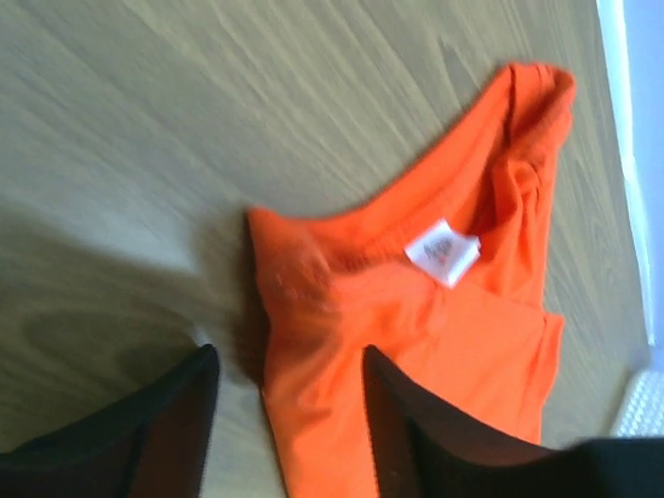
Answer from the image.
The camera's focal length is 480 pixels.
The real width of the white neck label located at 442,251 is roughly 1.0 inches.
